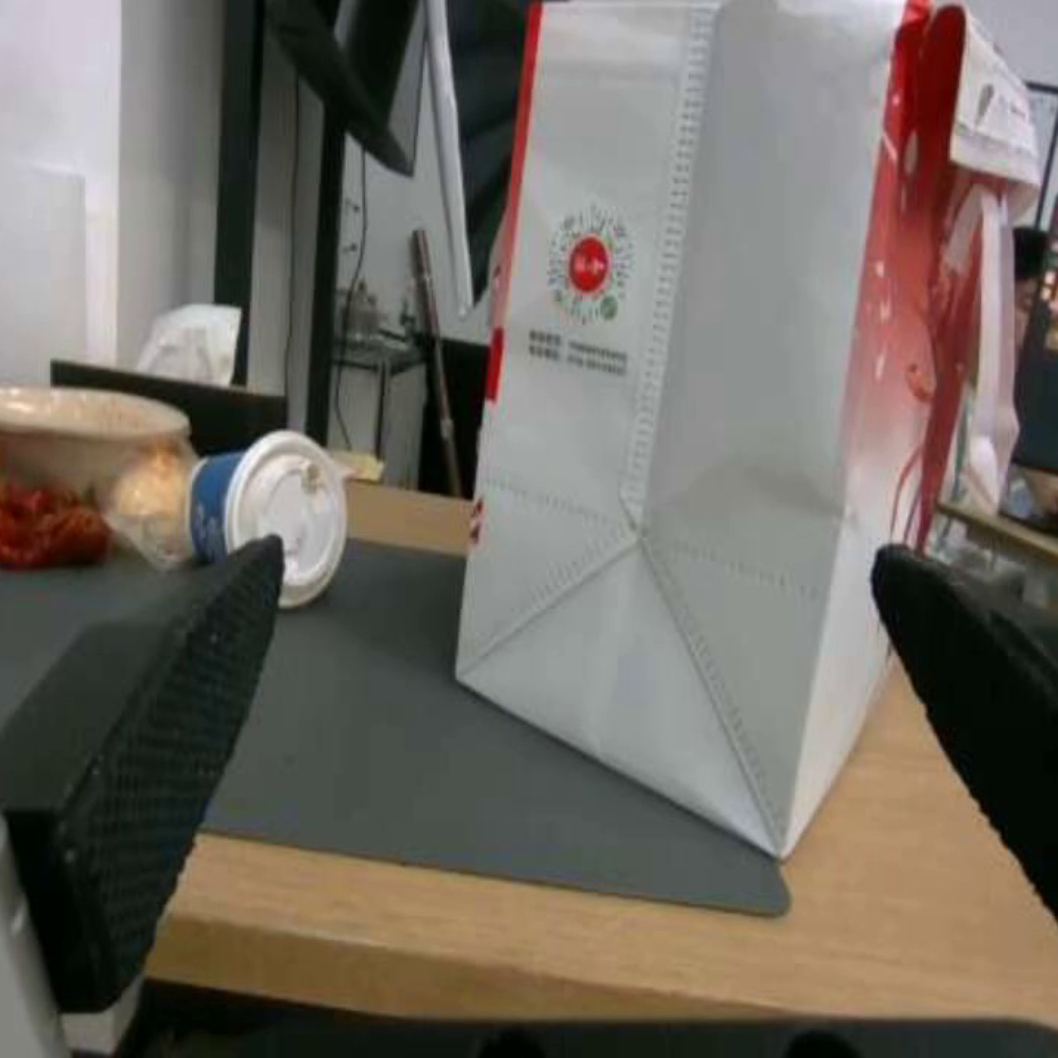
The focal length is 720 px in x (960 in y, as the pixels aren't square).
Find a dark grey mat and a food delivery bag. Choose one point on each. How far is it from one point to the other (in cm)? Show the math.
Dark grey mat: pixel (395, 749), depth ≈ 33.8 cm
Food delivery bag: pixel (689, 482), depth ≈ 32.2 cm
Offset across the image ≈ 16.4 cm
Depth offset = 33.8 - 32.2 = 1.6 cm
Straight-line distance = √(offset across the image² + depth offset²) = √(16.4² + 1.6²) = 16.5 cm
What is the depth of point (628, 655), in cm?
34.4
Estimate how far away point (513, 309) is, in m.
0.369
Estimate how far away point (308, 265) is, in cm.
136.4
